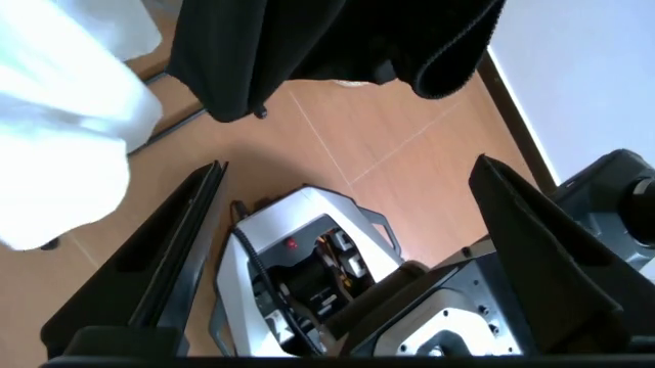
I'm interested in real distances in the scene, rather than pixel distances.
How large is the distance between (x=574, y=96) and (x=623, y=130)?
0.662 feet

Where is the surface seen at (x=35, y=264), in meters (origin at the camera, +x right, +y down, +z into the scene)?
(-0.858, 0.239, 0.970)

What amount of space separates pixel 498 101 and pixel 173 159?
1.395 m

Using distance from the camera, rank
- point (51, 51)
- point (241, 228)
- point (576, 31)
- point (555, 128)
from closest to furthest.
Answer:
point (51, 51), point (241, 228), point (576, 31), point (555, 128)

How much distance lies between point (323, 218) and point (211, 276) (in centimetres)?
44.9

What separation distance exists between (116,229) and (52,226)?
0.803 meters

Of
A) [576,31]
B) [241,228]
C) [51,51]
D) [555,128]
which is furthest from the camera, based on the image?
[555,128]

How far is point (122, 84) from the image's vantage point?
50.0 centimetres

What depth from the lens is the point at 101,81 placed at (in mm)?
433

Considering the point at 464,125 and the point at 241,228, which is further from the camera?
the point at 464,125

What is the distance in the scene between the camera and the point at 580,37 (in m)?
1.137

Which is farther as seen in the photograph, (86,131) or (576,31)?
(576,31)

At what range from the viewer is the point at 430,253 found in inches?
54.83

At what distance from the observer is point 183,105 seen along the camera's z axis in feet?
3.639

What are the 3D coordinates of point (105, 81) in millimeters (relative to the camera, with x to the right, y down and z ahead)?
(-297, -138, 446)

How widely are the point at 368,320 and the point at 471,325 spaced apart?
11.2 centimetres

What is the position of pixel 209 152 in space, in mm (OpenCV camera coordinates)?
(-396, -104, 1132)

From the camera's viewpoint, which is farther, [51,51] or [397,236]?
[397,236]

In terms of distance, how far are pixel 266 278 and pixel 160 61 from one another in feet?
2.561

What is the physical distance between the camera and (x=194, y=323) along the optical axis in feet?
3.584

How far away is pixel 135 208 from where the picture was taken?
1.058 meters

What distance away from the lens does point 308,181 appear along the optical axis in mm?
1241

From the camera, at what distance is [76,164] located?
0.301m
